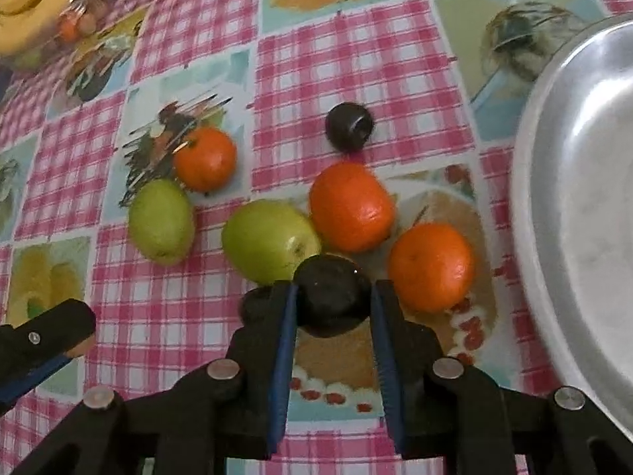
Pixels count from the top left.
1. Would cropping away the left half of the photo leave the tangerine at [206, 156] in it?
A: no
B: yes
A
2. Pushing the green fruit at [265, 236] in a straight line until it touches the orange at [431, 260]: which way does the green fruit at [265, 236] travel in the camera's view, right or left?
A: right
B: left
A
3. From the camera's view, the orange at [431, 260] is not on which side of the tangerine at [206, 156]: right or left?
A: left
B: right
A
